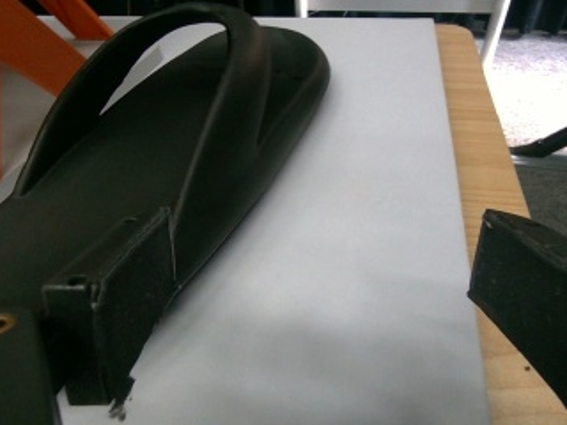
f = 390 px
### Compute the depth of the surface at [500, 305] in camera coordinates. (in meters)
0.087 m.

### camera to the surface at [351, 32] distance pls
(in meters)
0.345 m.

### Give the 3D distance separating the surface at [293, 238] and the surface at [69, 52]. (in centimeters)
17.8 cm.

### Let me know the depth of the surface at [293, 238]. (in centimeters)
17.2 cm.

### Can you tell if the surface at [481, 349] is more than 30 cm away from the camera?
No.

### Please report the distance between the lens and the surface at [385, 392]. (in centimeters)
12.3 cm.

